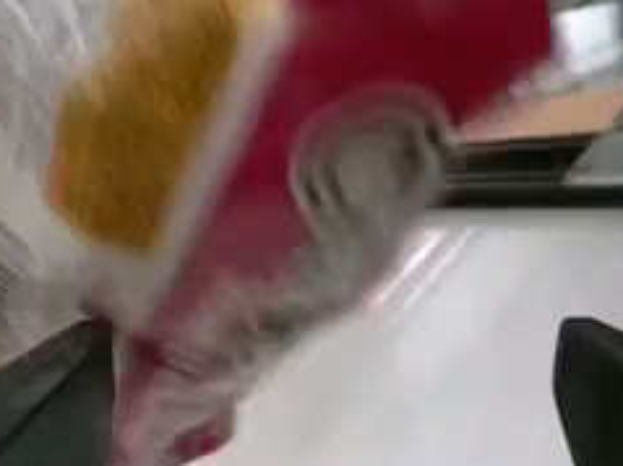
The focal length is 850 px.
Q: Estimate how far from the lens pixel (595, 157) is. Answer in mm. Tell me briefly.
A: The estimated depth of pixel (595, 157) from the camera is 556 millimetres.
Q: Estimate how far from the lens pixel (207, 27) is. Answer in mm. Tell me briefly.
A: The estimated depth of pixel (207, 27) from the camera is 96 millimetres.
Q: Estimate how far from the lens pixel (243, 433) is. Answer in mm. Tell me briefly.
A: The estimated depth of pixel (243, 433) from the camera is 478 millimetres.
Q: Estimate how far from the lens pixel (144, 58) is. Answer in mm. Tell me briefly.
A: The estimated depth of pixel (144, 58) from the camera is 99 millimetres.
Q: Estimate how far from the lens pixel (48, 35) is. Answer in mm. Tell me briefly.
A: The estimated depth of pixel (48, 35) from the camera is 105 millimetres.
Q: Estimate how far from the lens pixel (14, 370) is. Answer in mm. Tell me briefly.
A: The estimated depth of pixel (14, 370) from the camera is 89 millimetres.
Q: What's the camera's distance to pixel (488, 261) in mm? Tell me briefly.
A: Relative to the camera, pixel (488, 261) sits at a depth of 542 millimetres.
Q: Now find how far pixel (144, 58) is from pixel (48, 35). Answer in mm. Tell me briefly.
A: The vector from pixel (48, 35) to pixel (144, 58) has a length of 15 millimetres.
